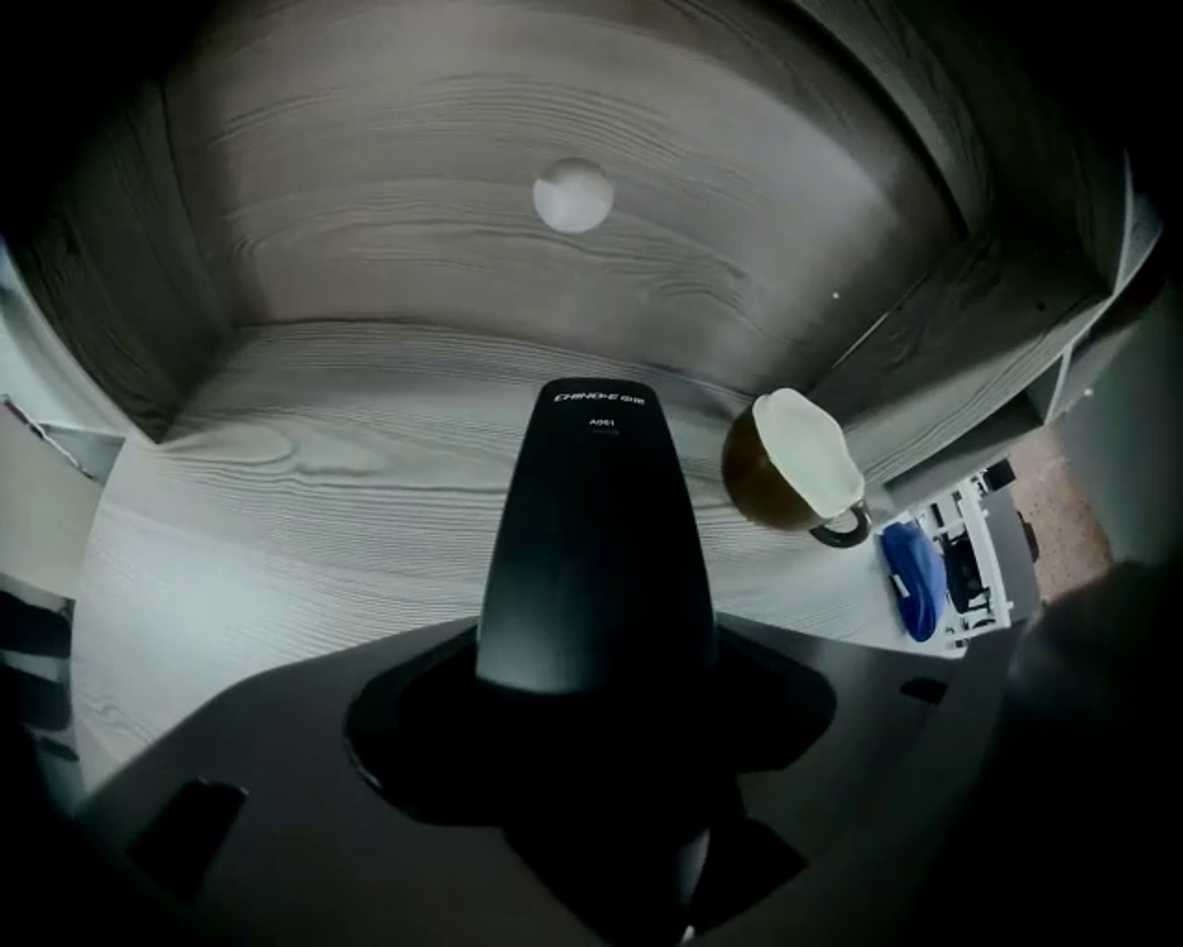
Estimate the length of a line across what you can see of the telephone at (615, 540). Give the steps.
True size ≈ 7.8 cm
Endpoints: (496, 540), (699, 540)
Apparent size = 699 - 496 = 203 px
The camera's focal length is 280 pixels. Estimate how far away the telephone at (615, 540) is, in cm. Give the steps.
Distance from the camera = focal length * true size / apparent size = 280 * 7.8 / 203 = 10.8 cm
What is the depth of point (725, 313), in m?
0.200
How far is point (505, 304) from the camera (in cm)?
18.8
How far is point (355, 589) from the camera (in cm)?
10.2
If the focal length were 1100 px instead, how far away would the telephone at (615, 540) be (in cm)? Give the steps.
Distance from the camera = focal length * true size / apparent size = 1100 * 7.8 / 203 = 42.3 cm
